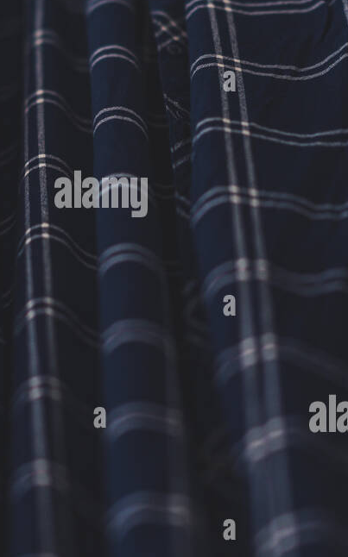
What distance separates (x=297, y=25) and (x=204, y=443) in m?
0.46

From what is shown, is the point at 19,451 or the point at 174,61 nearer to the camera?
the point at 19,451

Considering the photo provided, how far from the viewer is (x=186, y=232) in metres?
0.91

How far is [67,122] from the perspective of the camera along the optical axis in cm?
100

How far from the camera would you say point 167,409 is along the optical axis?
0.79 m

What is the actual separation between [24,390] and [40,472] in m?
0.08

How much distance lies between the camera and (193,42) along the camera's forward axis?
39.1 inches

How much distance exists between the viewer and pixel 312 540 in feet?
2.36

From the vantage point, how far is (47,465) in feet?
2.52

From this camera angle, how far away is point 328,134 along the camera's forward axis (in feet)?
3.08

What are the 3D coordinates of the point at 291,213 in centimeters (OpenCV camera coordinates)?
(11, -6, 88)

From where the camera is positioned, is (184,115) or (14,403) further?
(184,115)

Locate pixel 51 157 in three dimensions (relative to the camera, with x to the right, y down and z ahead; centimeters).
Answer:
(-12, -12, 96)

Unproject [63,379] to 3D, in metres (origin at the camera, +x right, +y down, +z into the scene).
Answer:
(-0.10, 0.09, 0.83)

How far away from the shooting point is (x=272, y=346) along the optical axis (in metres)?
0.80

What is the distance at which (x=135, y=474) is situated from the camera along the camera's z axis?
0.75 meters

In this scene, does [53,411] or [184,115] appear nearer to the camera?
[53,411]

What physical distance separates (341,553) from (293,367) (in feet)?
0.49

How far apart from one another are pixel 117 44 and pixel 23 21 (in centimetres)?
17

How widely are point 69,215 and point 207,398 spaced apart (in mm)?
237

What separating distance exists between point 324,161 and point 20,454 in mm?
396
